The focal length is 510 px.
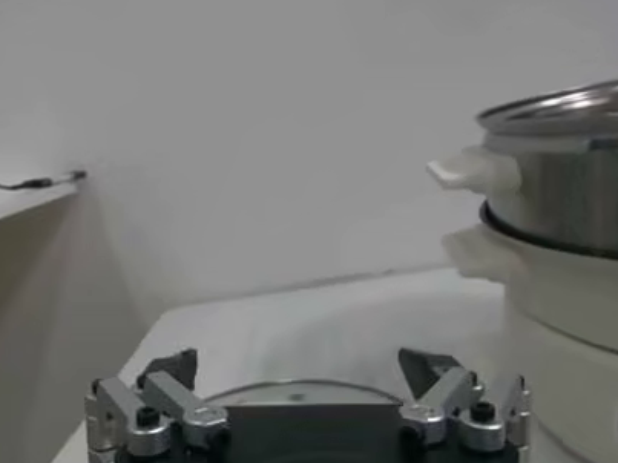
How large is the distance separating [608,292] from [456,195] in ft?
1.431

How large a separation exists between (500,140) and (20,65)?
673 millimetres

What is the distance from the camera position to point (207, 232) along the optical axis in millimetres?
738

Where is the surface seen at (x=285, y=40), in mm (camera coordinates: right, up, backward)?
(-32, 251, -672)

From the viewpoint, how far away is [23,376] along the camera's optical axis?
81.5 cm

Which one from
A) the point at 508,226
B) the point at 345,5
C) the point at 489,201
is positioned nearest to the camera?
the point at 508,226

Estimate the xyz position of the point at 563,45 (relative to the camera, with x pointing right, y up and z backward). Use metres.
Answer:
(0.316, 0.232, -0.660)

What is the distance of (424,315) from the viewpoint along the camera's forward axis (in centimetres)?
59.1

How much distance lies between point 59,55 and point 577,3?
0.682 m

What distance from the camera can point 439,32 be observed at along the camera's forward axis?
2.169ft

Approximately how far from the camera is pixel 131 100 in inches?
27.55

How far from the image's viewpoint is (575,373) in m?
0.310

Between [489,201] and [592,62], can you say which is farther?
[592,62]

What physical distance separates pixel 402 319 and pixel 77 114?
0.530 metres

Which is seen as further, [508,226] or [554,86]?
[554,86]

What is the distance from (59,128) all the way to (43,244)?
183 millimetres

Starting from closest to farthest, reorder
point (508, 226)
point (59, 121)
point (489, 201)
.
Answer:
point (508, 226) < point (489, 201) < point (59, 121)

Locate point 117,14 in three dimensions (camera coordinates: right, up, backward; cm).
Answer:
(-26.2, 29.5, -67.4)

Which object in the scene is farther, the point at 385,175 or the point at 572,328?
the point at 385,175

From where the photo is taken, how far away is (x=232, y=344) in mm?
599

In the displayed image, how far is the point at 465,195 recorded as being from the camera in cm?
70.5

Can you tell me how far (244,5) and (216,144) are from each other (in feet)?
0.609

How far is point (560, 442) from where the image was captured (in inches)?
13.89
